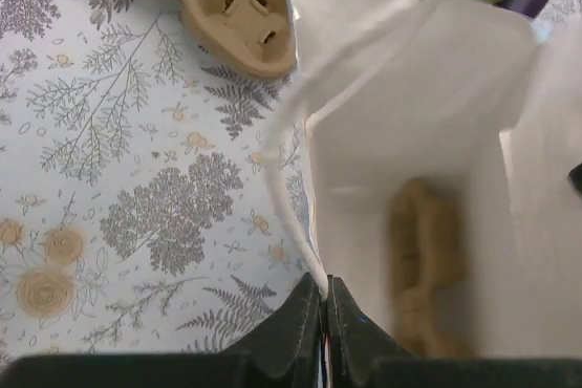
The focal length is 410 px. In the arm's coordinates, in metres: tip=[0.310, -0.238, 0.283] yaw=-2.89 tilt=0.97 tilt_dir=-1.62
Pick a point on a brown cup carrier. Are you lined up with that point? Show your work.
Brown cup carrier: pixel (236, 18)
Where the gripper would land if it went straight down: (214, 261)
Gap right in the image: about 0.010 m
Gap up in the image: about 0.218 m
Image right, in the arm's axes = (cos(yaw), sin(yaw)) = (cos(-2.89), sin(-2.89)) = (-0.969, -0.249)
Image up, in the arm's axes = (-sin(yaw), cos(yaw)) = (0.249, -0.969)
Move = gap right * image right + gap up * image up = 0.010 * (-0.969, -0.249) + 0.218 * (0.249, -0.969) = (0.045, -0.214) m
New position = tip + move = (0.310, -0.238) + (0.045, -0.214) = (0.355, -0.452) m
Length of the move = sqrt(0.045^2 + (-0.214)^2) = 0.219 m
Lined up (within 0.02 m)? 0.219 >= 0.02, so no
